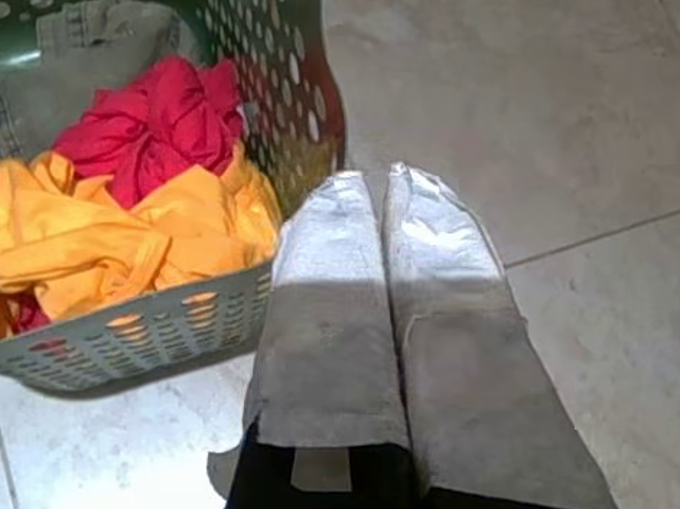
[request] I want to know how far the spot at <595, 121> is from the laundry seen at <81, 240>.
[reply] 18.9 inches
[request] I want to know how far the spot at <396, 144> is from the spot at <15, 266>.
[reply] 14.2 inches
[request] I want to know how far the spot at <266, 114> is from the spot at <22, 129>.
[reply] 8.0 inches
[request] I want to know how far the spot at <556, 300> is from the spot at <197, 270>.
[reply] 12.9 inches
[request] Is the camera more than 47 inches away from the laundry seen at <81, 240>? Reply YES or NO.
[reply] NO
